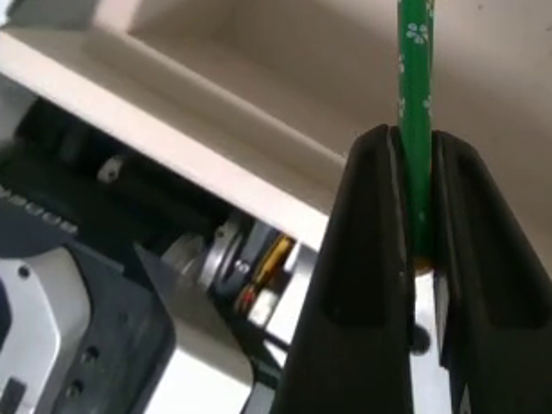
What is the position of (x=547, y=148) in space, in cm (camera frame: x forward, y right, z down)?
(38.9, 19.1, -4.1)

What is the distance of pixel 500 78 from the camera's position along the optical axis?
1.266 ft

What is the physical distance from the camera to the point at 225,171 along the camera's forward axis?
265mm

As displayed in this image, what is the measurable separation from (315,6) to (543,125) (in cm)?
18.1

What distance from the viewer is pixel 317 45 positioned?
0.411 metres

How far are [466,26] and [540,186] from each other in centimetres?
12.6

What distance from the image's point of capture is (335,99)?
413 millimetres

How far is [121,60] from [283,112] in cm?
8.2

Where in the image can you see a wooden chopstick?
(414,4)

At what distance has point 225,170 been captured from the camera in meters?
0.265

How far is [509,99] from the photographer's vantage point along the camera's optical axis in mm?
388

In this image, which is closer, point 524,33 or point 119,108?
point 119,108

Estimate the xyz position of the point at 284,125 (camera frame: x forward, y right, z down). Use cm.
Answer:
(28.9, 0.5, -4.0)

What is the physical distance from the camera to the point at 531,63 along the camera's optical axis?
1.238ft

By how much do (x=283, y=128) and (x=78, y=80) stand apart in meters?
0.093

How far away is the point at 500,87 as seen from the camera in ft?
1.271
